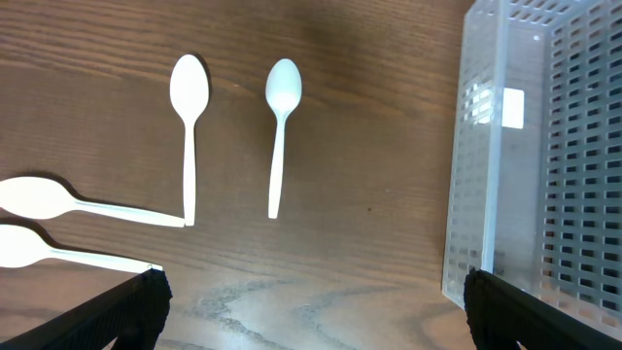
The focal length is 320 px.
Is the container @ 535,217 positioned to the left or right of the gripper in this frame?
right

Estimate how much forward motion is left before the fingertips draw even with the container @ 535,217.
approximately 22.0 centimeters

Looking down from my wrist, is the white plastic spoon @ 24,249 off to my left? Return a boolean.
true

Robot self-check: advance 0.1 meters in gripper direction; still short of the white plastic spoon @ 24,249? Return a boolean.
true

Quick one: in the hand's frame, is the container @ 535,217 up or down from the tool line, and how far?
down: 12.1 centimeters

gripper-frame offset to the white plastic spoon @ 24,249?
left: 26.8 centimeters, down: 11.7 centimeters, forward: 15.9 centimeters

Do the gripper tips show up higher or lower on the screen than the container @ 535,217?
lower

